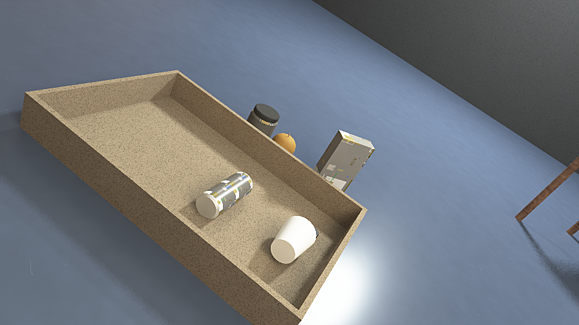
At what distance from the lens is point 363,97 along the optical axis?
75.75 inches

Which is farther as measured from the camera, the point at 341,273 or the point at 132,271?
the point at 341,273

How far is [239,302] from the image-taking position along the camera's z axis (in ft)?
2.014

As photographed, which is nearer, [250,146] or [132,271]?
[132,271]

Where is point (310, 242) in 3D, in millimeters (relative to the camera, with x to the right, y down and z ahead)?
(41, 156, 760)

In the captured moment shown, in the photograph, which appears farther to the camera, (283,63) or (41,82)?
(283,63)

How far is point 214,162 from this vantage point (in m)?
0.905

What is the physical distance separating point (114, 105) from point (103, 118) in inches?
2.12

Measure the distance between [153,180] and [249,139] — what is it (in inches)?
11.37

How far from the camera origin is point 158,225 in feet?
2.091

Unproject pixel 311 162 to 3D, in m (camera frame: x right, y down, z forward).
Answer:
(0.063, -0.001, 1.134)

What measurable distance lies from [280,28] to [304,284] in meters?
1.783

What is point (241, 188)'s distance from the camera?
79.4 cm

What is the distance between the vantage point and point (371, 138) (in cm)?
152.5

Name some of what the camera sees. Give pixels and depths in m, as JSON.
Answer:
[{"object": "box", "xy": [344, 159], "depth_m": 0.976}, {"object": "cup", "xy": [293, 239], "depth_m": 0.719}, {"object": "can", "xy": [223, 195], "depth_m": 0.744}]

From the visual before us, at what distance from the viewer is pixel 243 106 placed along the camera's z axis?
1.216 meters

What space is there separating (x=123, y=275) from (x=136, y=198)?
125mm

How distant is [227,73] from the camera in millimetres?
1357
